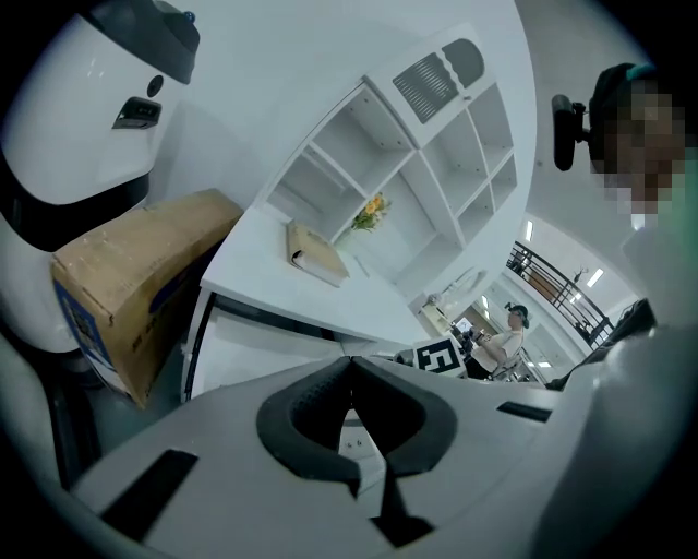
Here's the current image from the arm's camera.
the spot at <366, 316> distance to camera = 498 mm
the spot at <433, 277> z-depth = 1068 mm
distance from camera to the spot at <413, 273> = 1182 mm
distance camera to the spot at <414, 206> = 956 mm
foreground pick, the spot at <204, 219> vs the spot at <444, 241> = the spot at <204, 219>
